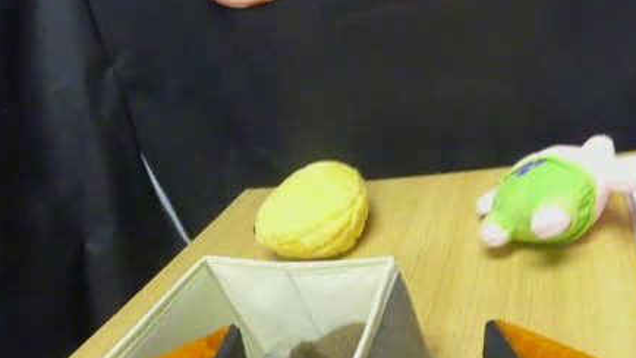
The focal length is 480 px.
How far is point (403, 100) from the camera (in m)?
0.879
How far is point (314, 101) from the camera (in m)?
0.952
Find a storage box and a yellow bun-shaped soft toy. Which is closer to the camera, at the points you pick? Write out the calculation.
Storage box: at (285, 300), depth ≈ 38.6 cm
Yellow bun-shaped soft toy: at (311, 219), depth ≈ 61.3 cm
Compare the depths: 38.6 < 61.3
Answer: storage box
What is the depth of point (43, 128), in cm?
90.1
